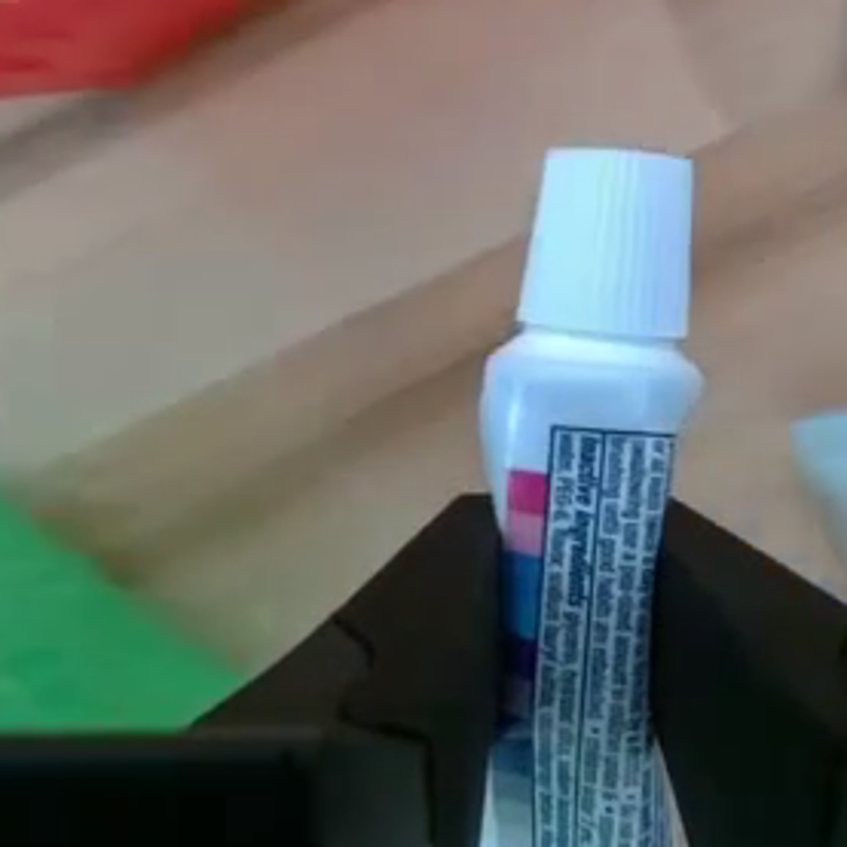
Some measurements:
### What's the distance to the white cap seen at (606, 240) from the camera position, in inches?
Approximately 3.7 inches.

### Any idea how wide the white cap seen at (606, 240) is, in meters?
Close to 0.016 meters.

